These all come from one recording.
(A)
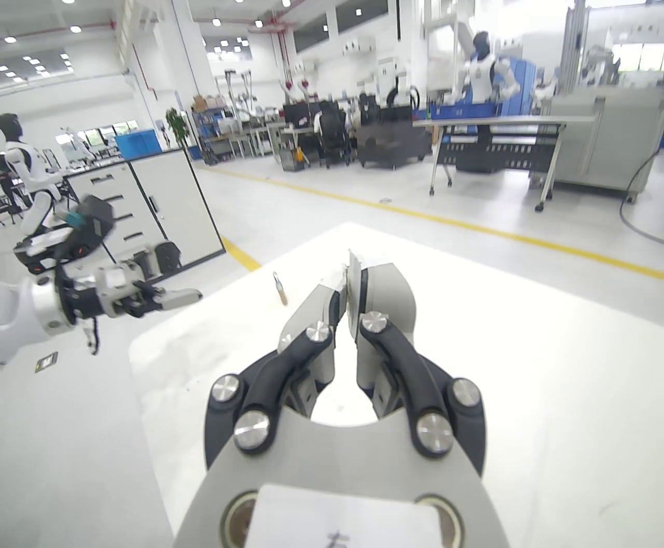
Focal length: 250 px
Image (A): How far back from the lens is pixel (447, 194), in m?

2.59 m.

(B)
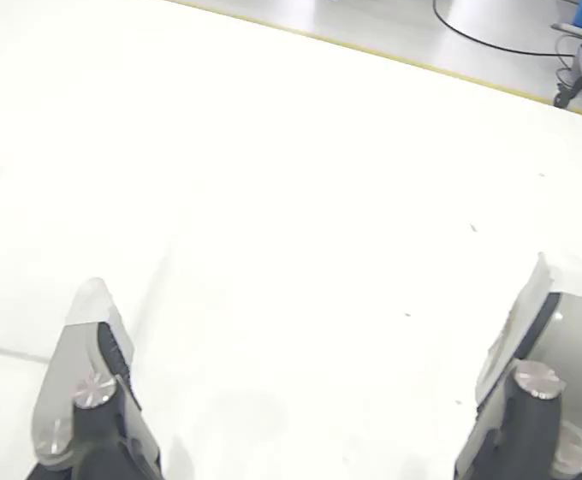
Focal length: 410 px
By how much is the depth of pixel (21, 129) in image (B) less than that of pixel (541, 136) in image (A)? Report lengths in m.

1.56 m.

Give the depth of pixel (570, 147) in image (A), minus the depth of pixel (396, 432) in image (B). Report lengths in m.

1.89 m.

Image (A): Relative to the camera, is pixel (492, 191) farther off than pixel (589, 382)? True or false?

True.

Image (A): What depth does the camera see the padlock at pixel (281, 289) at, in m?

0.49 m.

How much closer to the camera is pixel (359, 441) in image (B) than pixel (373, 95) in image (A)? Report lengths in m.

3.35 m.

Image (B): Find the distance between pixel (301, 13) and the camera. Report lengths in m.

2.18 m.

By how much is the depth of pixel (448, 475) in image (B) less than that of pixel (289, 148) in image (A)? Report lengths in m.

4.04 m.

